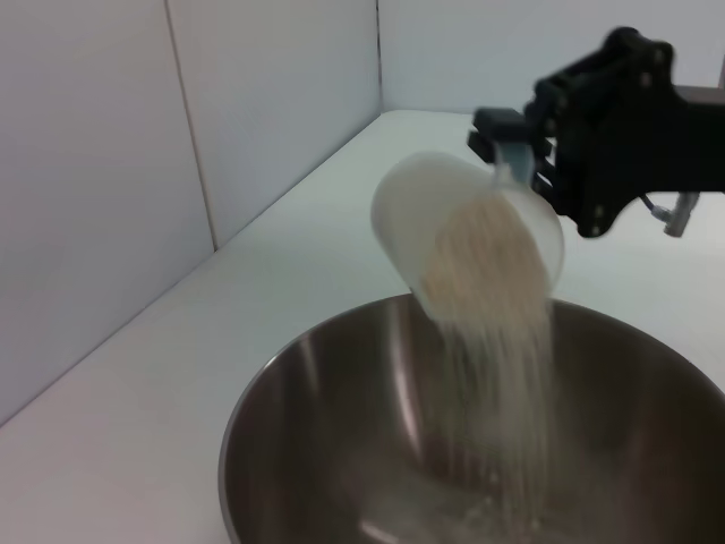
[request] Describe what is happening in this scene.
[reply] A black robotic gripper holds a white cup and pours pale grains into a large, dark, shiny bowl. The bowl sits on a plain white surface with light-coloured panels behind it.
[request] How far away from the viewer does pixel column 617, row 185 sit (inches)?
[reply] 12.7
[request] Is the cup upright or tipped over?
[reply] Tipped over
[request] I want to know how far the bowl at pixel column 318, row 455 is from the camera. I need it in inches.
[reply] 14.3
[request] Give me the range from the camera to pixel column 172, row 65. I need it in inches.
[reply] 20.5
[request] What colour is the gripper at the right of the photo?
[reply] The gripper is black.
